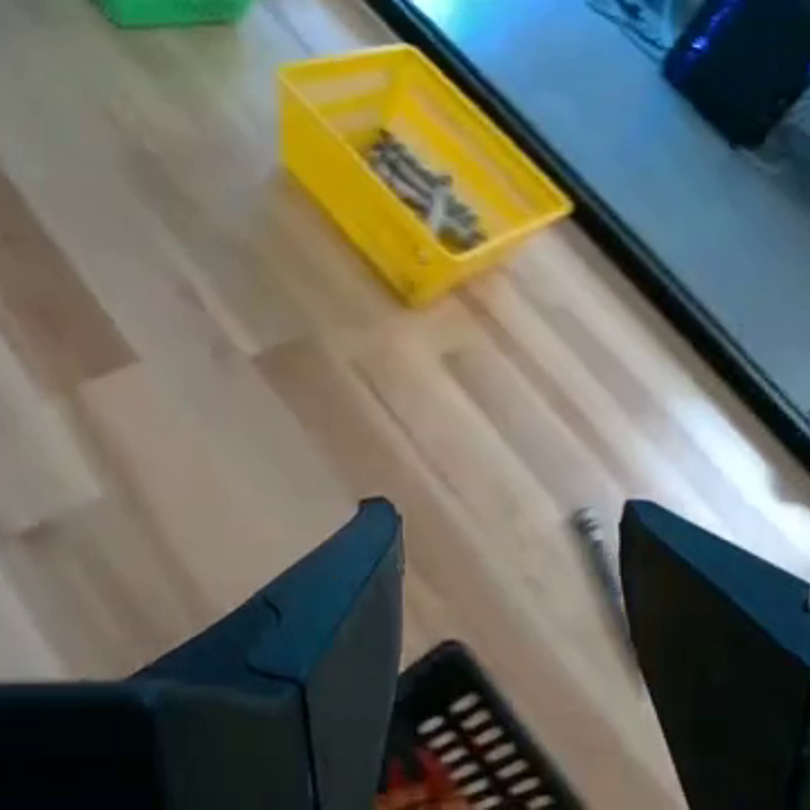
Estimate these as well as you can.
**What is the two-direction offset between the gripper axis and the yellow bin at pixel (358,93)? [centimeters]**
7.1cm left and 7.9cm up

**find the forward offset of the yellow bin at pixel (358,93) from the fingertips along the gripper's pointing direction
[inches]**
around 15.3in

